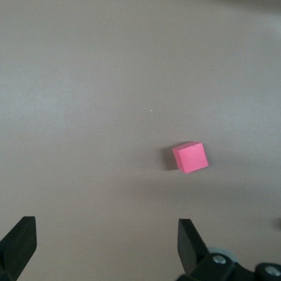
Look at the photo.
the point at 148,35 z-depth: 0.619 meters
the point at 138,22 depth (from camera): 0.615 meters
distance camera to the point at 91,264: 0.640 meters
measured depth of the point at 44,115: 0.602 meters
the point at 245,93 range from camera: 0.656 meters
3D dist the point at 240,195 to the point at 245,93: 0.272 meters
